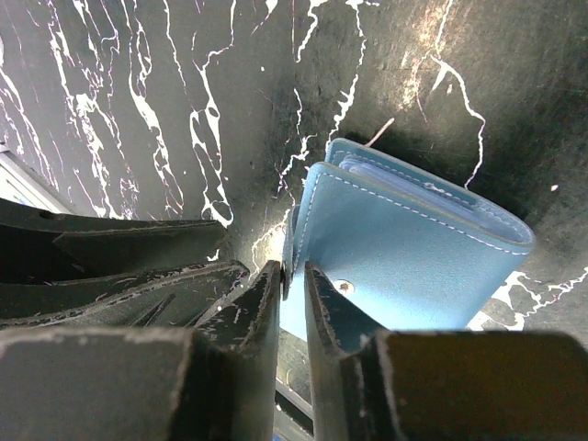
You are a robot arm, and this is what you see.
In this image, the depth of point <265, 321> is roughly 8.8 cm.
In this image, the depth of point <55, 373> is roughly 3.2 cm.
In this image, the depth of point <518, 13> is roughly 9.5 cm.
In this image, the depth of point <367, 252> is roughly 13.2 cm.
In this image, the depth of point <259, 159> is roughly 18.2 cm.
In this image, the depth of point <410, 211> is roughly 11.8 cm.
